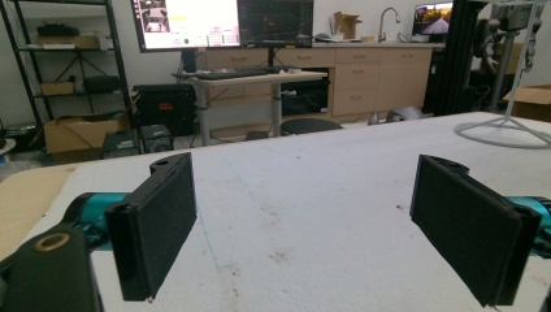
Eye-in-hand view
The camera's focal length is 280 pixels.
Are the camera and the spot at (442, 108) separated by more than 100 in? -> no
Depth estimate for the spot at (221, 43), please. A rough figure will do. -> 1.63 m
